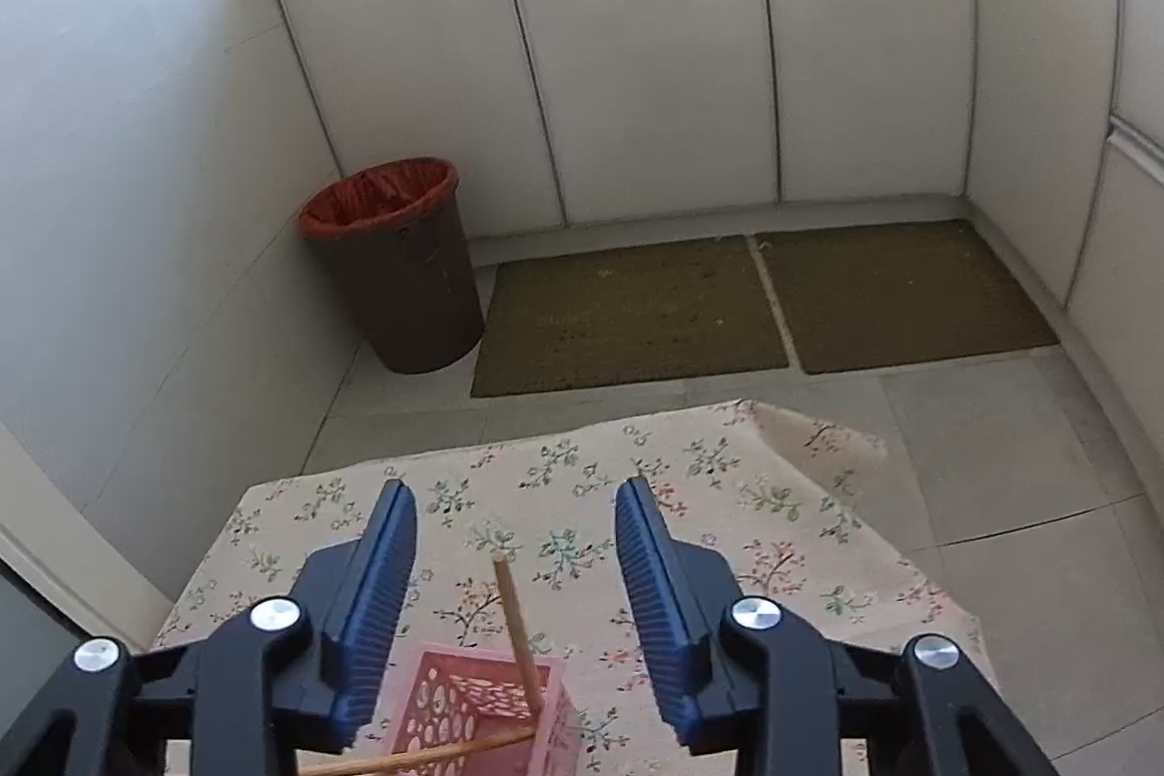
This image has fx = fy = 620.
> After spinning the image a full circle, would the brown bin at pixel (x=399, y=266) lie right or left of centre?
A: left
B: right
A
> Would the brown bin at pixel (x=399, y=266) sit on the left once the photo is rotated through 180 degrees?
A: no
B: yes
A
